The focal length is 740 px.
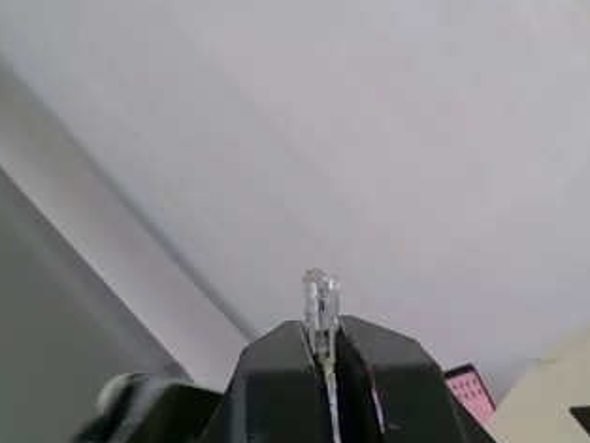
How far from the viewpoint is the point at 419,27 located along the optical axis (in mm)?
880

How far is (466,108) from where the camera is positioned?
2.940 feet

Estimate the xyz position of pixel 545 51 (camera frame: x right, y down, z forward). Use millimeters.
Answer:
(259, -174, 806)

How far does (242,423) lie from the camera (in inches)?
2.65

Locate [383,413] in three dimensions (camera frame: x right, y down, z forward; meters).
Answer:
(0.008, 0.018, 0.069)

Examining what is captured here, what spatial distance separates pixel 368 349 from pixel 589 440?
604mm

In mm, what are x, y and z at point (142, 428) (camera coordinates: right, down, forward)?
(-37, 50, 174)

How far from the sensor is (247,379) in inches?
2.87

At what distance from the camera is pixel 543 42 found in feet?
2.634

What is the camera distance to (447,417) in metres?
0.070

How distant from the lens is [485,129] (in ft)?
2.930

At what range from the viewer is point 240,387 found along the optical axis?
73 mm

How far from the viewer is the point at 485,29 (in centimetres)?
83.5
